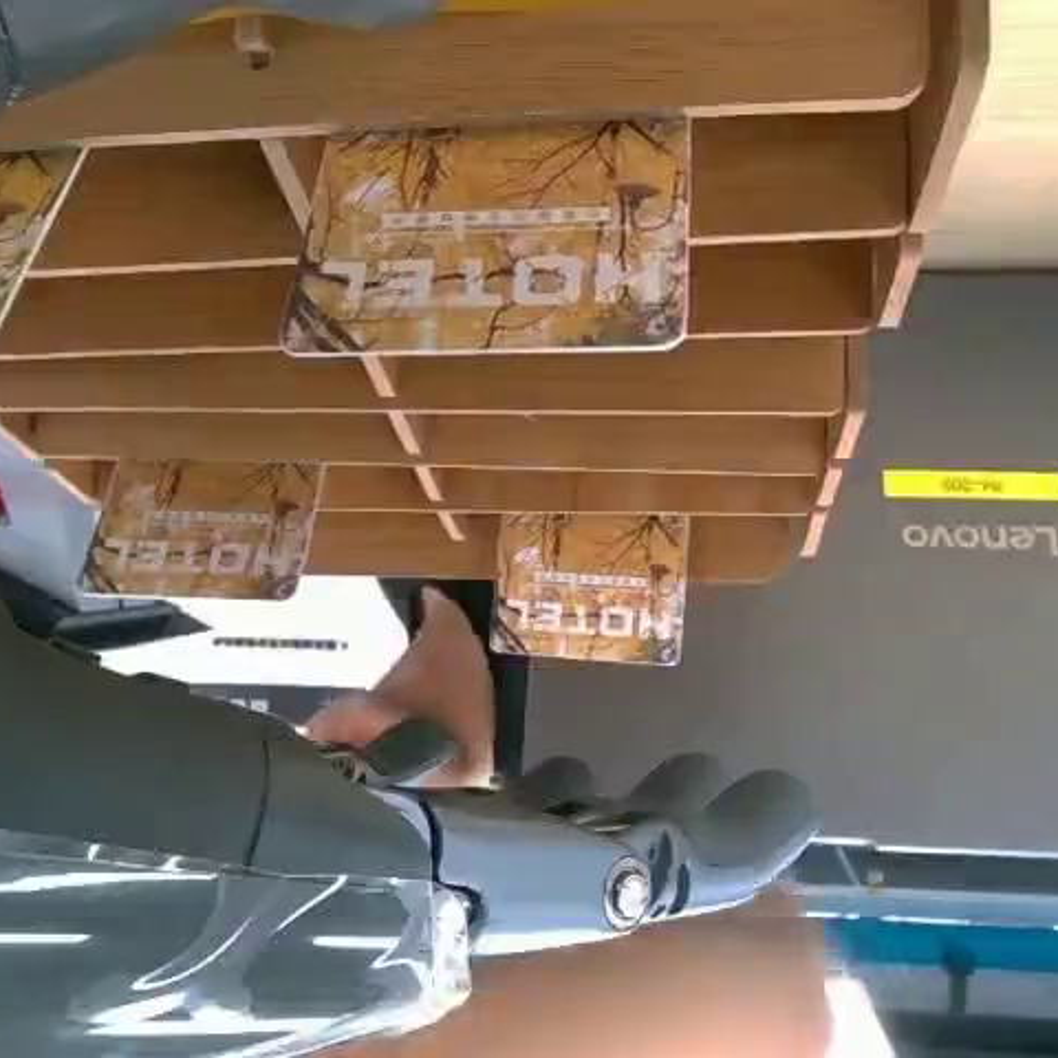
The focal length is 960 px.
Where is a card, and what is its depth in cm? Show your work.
Position in the image: (499, 236)
Edges: (308, 240), (689, 234)
Size in pixels = sqrt((689 - 308)^2 + (240 - 234)^2) = 381 px
True size ≈ 5.4 cm
Distance from the camera = focal length * true size / size in pixels = 960 * 5.4 / 381 = 13.6 cm
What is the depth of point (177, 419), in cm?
24.8
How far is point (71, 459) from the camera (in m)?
0.267
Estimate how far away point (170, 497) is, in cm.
26.7
